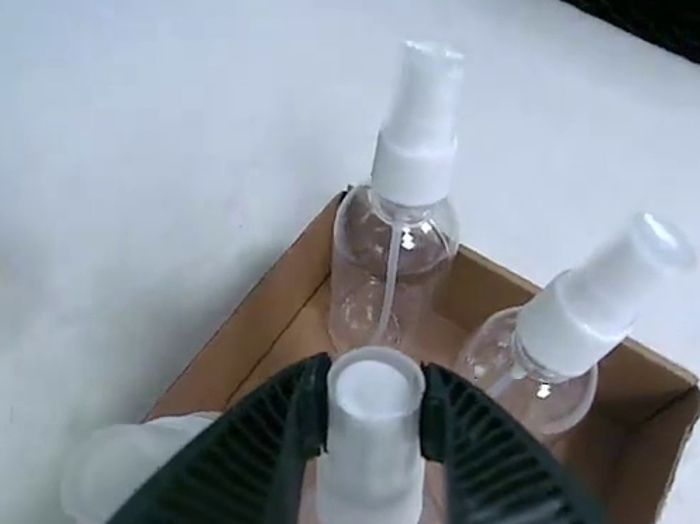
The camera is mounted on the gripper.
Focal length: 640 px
**camera to the cardboard box seen at column 238, row 331 distance pls
(Unit: inches)**
About 9.2 in.

**does the camera sit more than 8 in from the spot at column 561, row 133
Yes or no?**
Yes.

**Which one's nearer, the spot at column 282, row 340 or the spot at column 228, row 21?**
I'd say the spot at column 282, row 340.

**So how far away from us is the spot at column 502, row 159 in this picture? (Unit: inches)**
The spot at column 502, row 159 sits about 13.5 in away.

**Estimate how far from the lens the spot at column 154, row 220 is. (Unit: inches)**
It's roughly 12.5 in from the lens.

**How much distance separates the camera from the spot at column 402, row 176? (Unit: inches)**
Close to 7.0 in.

**Would you say the spot at column 28, row 79 sits under 10 in away from the camera? Yes or no?**
No.

